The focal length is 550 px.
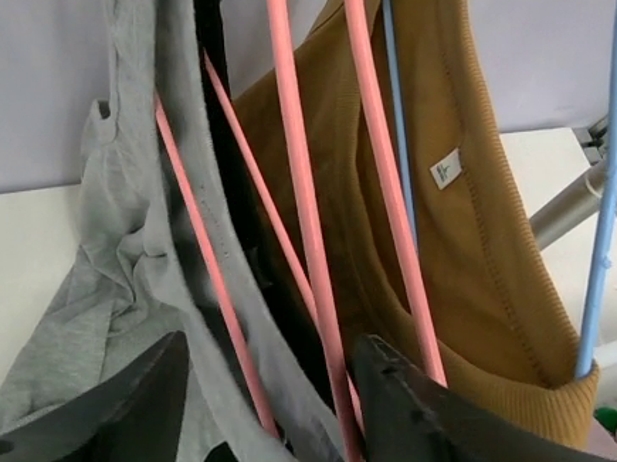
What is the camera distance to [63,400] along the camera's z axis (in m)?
0.426

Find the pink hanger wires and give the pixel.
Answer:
[302, 217]

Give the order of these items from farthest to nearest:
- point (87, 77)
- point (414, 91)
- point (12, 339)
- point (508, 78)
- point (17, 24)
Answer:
point (508, 78), point (12, 339), point (87, 77), point (17, 24), point (414, 91)

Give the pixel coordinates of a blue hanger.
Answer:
(614, 170)

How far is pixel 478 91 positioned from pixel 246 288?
12.1cm

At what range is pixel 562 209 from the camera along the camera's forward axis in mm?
364

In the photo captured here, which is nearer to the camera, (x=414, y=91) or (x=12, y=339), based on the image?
(x=414, y=91)

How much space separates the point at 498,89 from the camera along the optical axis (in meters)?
0.616

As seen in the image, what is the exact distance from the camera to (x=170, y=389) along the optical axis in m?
0.115

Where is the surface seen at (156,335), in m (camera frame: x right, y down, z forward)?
(-0.135, 0.092, 0.479)

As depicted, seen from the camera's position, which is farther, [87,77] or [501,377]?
[87,77]

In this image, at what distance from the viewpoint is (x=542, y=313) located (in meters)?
0.181

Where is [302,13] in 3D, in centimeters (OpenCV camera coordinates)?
(-0.5, -16.2, 42.6)

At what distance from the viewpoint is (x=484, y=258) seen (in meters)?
0.211

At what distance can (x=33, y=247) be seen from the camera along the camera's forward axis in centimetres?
49.2

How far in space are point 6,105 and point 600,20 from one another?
536 mm

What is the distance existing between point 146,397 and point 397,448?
0.151ft

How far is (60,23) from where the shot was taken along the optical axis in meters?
0.368

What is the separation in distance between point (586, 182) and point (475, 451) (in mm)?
311
